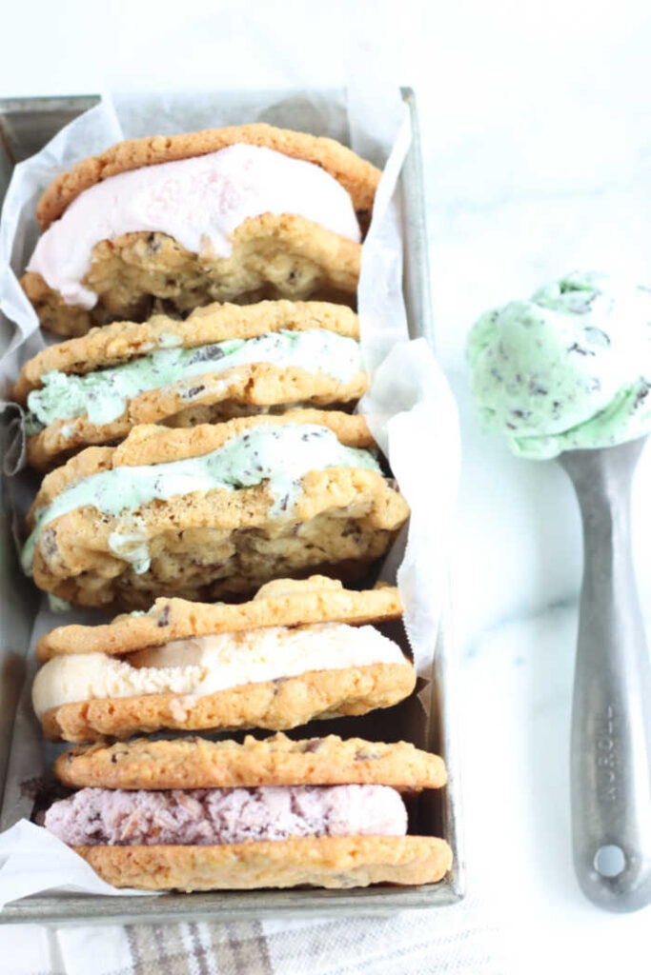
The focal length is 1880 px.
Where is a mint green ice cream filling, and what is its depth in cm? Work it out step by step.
Position in the image: (203, 476)
Opposite edges: (30, 534), (373, 452)
Span in pixels = √((373 − 30)² + (534 − 452)²) = 353 px
Real span ≈ 7.9 cm
Distance from the camera = focal length × real span ÷ span in pixels = 1880 × 7.9 ÷ 353 = 42.1 cm
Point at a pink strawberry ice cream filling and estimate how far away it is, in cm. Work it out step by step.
Position in the image: (226, 814)
Opposite edges: (44, 823), (404, 811)
Span in pixels = √((404 − 44)² + (823 − 811)²) = 360 px
Real span ≈ 7.7 cm
Distance from the camera = focal length × real span ÷ span in pixels = 1880 × 7.7 ÷ 360 = 40.2 cm
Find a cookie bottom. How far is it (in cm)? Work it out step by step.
Position in the image: (275, 863)
Opposite edges: (93, 868), (451, 857)
Span in pixels = √((451 − 93)² + (868 − 857)²) = 358 px
Real span ≈ 7.5 cm
Distance from the camera = focal length × real span ÷ span in pixels = 1880 × 7.5 ÷ 358 = 39.4 cm
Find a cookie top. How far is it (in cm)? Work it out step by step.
Position in the image: (248, 763)
Opposite edges: (54, 766), (444, 763)
Span in pixels = √((444 − 54)² + (766 − 763)²) = 390 px
Real span ≈ 8.3 cm
Distance from the camera = focal length × real span ÷ span in pixels = 1880 × 8.3 ÷ 390 = 40.0 cm
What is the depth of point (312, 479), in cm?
41.8
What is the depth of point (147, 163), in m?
0.456
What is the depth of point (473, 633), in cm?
50.2
